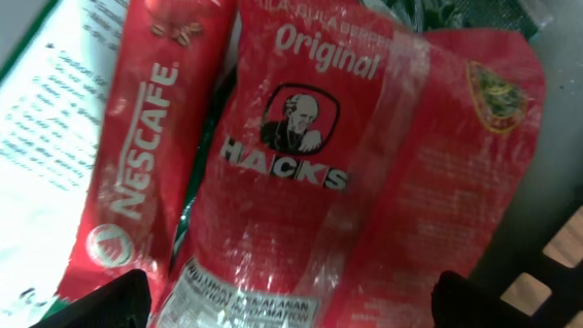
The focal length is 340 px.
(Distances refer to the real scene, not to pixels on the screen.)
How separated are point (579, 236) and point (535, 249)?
0.02 m

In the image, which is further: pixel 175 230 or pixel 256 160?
pixel 175 230

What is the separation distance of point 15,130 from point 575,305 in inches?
7.77

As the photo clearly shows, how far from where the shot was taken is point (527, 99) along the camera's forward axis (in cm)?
9.8

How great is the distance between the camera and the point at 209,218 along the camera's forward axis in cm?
8.7

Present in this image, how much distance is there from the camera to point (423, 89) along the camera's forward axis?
0.274 feet

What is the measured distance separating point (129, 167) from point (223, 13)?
0.05 m

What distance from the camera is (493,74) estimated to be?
0.10 m

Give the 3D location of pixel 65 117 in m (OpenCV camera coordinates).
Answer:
(-0.069, -0.014, 0.102)

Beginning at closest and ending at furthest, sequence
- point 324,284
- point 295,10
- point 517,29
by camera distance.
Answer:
point 295,10 → point 324,284 → point 517,29

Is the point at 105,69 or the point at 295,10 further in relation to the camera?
the point at 105,69

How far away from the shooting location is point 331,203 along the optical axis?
0.285 ft

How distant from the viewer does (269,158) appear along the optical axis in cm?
8.1

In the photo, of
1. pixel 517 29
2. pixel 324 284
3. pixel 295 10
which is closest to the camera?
pixel 295 10

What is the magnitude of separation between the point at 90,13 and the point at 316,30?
7.0 centimetres

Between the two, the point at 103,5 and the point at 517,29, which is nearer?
the point at 103,5

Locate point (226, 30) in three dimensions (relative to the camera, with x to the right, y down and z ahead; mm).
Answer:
(-19, -38, 96)

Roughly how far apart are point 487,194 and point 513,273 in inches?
2.69

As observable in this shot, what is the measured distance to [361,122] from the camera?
0.08m

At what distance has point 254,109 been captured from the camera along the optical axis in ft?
0.26

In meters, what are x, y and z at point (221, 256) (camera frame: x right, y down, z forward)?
(-0.018, 0.024, 0.088)

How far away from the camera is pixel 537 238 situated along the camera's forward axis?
141 millimetres

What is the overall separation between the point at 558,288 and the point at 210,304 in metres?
0.13
